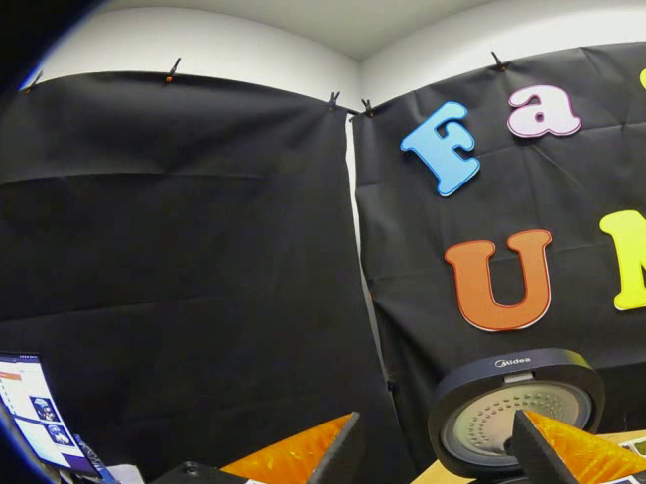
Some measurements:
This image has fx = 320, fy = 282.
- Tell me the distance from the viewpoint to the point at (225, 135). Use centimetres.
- approx. 93 centimetres
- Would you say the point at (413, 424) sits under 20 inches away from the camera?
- no
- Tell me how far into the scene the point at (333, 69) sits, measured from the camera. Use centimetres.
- approx. 177 centimetres
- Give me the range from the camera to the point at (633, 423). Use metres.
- approx. 0.36 metres
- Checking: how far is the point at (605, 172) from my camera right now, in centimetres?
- approx. 57 centimetres
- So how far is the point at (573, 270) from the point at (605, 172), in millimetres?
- approx. 333 millimetres
